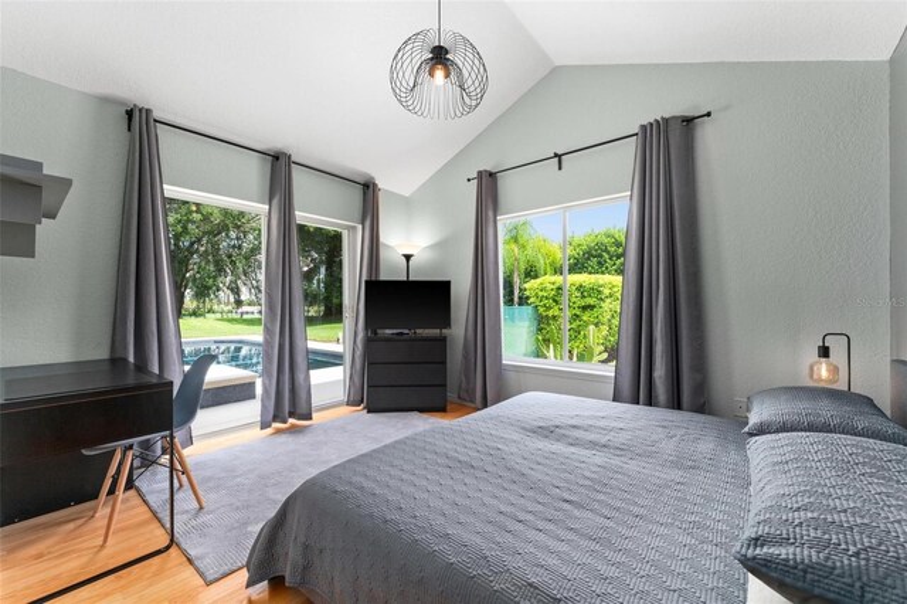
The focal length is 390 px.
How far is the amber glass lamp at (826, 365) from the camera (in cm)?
207.8
